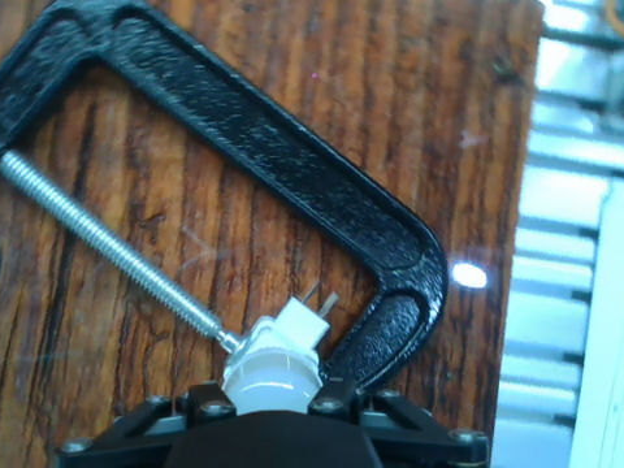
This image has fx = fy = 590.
Using depth, how far is the point at (423, 320) from the point at (536, 388) in inches? Just the number.
3.4

Using depth, how far is the point at (163, 25) from the point at (66, 42) in inches? Just the number.
2.2

Using depth, how far is the point at (13, 411) from the point at (169, 168) in inches? Just the number.
6.8

How far is the point at (13, 411) from me, looking through this camera in inches? Just the number.
13.7

Need depth of the point at (536, 388) from the camera. Give it in inches. Just the number.
14.6

In this picture, how far from the camera is the point at (417, 299) in inches? Just the number.
13.8

Find the distance between the point at (169, 168) and the camera. Give it in inches. Just the number.
13.9

